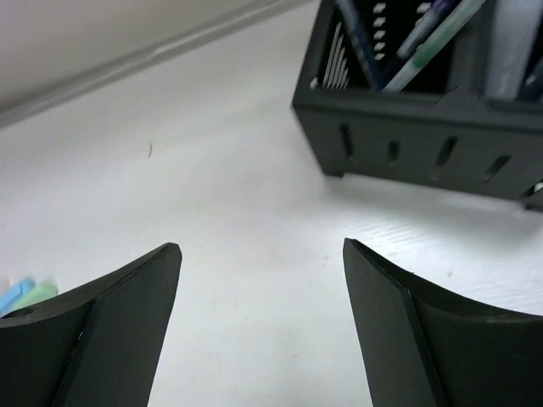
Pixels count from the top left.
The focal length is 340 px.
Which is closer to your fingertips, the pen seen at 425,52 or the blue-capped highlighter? The pen.
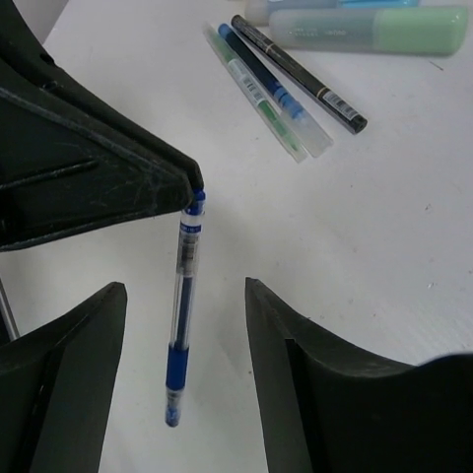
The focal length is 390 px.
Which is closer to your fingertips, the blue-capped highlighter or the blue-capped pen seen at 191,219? The blue-capped pen.
